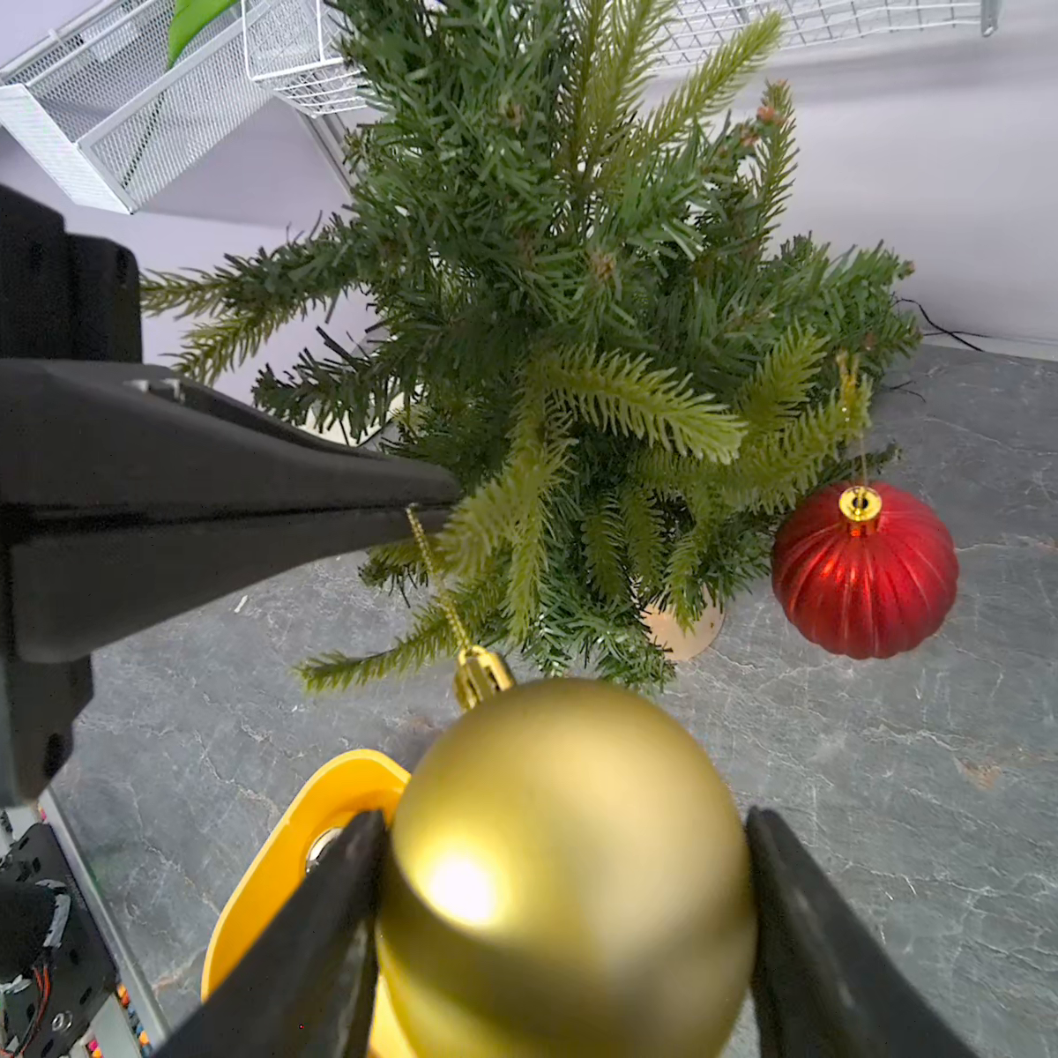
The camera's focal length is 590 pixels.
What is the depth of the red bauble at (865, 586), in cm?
17.7
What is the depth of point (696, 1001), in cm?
7.0
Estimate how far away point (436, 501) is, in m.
0.132
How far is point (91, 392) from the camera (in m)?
0.085
